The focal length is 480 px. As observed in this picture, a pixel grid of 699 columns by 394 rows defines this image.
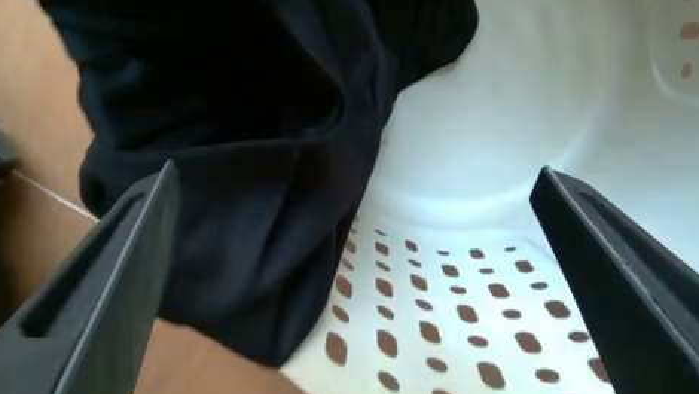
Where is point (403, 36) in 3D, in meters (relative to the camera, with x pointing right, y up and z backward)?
(0.048, 0.141, -0.431)

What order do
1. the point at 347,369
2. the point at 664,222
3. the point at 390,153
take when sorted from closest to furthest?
the point at 347,369
the point at 664,222
the point at 390,153

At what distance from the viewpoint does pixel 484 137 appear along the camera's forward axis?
0.47 meters

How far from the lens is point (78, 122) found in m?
0.48

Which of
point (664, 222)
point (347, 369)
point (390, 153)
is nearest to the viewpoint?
point (347, 369)

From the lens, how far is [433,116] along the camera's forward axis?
472 millimetres

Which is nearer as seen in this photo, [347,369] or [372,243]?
[347,369]

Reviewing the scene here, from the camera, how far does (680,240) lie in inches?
12.92

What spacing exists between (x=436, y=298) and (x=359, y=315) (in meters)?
0.09

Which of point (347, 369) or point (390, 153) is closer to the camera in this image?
point (347, 369)

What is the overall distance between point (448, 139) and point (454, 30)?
10.0cm

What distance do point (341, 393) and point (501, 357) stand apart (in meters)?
0.12

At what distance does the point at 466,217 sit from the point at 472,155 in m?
0.06

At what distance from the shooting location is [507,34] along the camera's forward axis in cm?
44.6

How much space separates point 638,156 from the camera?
1.308 ft

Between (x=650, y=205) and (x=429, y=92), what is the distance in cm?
20.8

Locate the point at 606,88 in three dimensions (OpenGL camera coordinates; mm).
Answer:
(226, 96, -437)

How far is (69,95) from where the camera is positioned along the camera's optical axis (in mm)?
471

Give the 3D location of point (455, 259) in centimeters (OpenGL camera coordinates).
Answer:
(9.2, -5.5, -42.2)

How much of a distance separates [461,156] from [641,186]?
0.15 meters

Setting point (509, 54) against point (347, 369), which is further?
point (509, 54)

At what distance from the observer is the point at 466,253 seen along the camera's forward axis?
1.428 feet

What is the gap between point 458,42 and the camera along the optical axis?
0.45 metres
